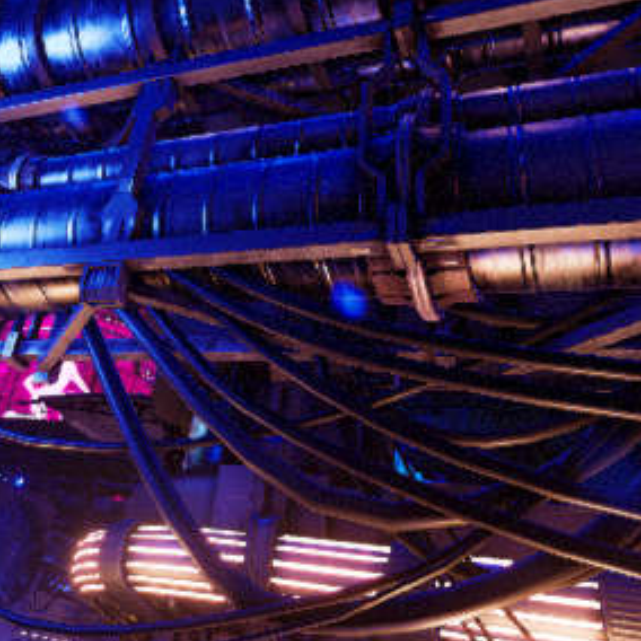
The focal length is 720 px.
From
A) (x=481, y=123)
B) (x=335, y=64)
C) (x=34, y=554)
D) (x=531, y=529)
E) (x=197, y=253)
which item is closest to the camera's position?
(x=531, y=529)

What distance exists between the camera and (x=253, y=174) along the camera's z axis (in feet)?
20.7

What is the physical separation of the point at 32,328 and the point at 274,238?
4355mm

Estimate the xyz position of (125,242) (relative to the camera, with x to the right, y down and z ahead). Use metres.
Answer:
(-1.70, -0.68, 6.03)

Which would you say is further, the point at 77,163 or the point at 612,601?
the point at 77,163

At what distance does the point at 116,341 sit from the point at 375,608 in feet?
13.5

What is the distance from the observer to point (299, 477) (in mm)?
6029

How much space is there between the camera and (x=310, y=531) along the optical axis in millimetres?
8790

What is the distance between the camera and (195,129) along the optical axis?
33.7ft

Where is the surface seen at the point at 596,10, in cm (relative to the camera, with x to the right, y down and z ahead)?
(239, -277, 650)

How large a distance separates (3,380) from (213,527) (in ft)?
183

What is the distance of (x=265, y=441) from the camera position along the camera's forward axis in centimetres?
914

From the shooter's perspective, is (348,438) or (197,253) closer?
(197,253)

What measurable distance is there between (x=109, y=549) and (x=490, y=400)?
5.10m

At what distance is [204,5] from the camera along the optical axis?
22.5 feet

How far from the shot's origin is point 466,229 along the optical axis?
5169 millimetres

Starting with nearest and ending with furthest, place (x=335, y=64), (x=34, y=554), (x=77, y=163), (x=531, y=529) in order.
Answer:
(x=531, y=529)
(x=335, y=64)
(x=77, y=163)
(x=34, y=554)

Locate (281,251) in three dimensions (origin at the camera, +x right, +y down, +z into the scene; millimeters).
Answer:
(-330, -557, 5585)

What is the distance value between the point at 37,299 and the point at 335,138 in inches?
137

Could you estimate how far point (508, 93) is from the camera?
683cm

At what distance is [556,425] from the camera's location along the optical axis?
629 cm

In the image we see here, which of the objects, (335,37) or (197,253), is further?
(335,37)

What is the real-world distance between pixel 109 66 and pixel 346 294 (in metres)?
3.72
